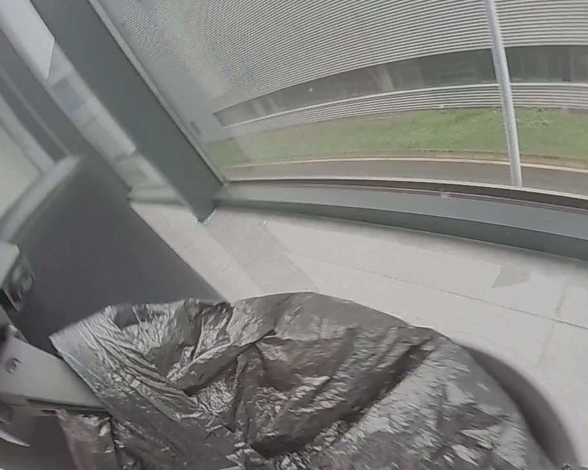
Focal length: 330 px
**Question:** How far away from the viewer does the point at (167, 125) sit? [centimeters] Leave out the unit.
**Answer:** 113.4

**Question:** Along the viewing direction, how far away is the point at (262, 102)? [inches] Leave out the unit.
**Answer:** 32.3

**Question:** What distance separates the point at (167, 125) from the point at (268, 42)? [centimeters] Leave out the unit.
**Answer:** 58.8

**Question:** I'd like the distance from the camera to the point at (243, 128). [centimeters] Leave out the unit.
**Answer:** 95.2

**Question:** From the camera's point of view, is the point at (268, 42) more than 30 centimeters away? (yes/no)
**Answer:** yes

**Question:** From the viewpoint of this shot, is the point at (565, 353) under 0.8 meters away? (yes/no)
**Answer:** yes

